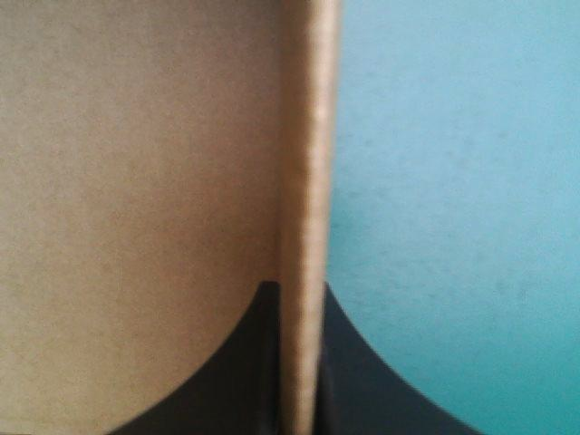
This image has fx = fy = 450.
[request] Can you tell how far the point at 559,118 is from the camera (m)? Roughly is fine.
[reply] 0.19 metres
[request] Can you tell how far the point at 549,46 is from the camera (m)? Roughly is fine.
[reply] 0.19 metres
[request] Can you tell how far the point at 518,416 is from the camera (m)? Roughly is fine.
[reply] 0.21 metres
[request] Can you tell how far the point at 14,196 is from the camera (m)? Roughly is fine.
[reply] 0.17 metres
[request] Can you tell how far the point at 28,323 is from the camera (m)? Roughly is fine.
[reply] 0.18 metres
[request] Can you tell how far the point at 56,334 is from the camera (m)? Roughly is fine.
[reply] 0.18 metres
